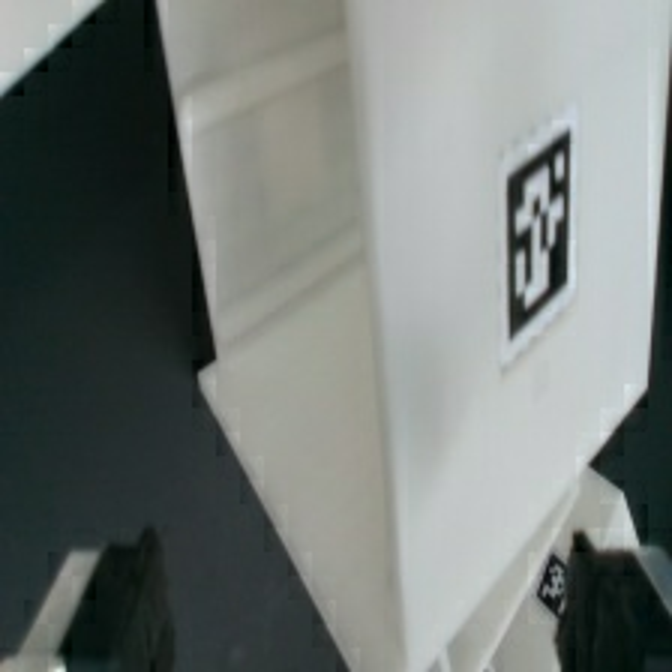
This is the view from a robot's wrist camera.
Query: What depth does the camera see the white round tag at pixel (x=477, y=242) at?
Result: not in the image
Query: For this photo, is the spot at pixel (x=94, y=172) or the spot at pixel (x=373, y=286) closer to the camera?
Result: the spot at pixel (x=373, y=286)
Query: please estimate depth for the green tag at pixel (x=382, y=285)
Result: no green tag in this image
